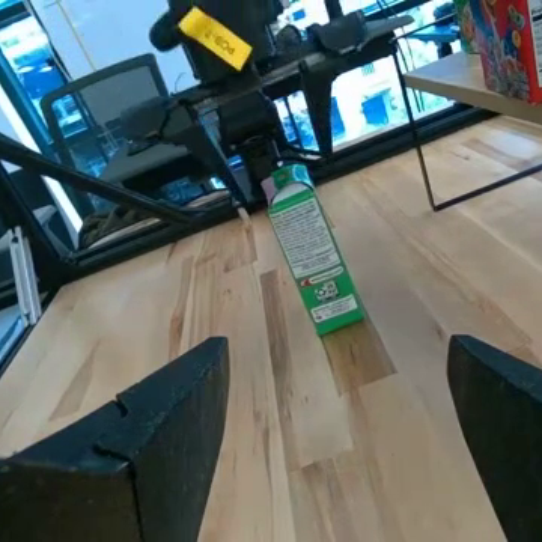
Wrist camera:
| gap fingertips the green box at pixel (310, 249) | 10.2 inches |
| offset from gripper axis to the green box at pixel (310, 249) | 0.1 inches left, then 2.3 inches down |
